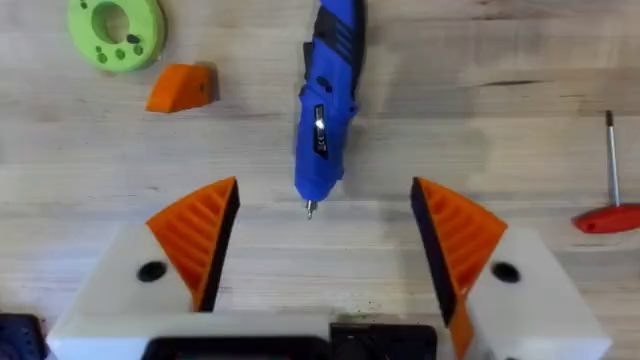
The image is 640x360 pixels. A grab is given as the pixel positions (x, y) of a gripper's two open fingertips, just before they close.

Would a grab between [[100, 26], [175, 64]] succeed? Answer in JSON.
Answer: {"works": false, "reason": "misses"}

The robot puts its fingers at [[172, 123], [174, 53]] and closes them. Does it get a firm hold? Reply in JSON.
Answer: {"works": true}

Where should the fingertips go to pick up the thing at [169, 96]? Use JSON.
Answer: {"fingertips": [[174, 46], [178, 130]]}

